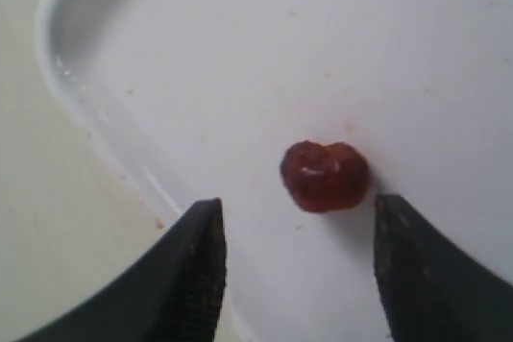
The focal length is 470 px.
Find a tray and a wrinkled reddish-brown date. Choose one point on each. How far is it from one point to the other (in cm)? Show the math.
Tray: pixel (217, 32), depth ≈ 14.9 cm
Wrinkled reddish-brown date: pixel (326, 178), depth ≈ 12.5 cm
Difference in the image plane ≈ 5.4 cm
Depth difference = 14.9 - 12.5 = 2.4 cm
Straight-line distance = √(difference in the image plane² + depth difference²) = √(5.4² + 2.4²) = 5.9 cm
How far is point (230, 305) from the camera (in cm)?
16.1
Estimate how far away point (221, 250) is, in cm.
11.9
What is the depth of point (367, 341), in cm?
15.0
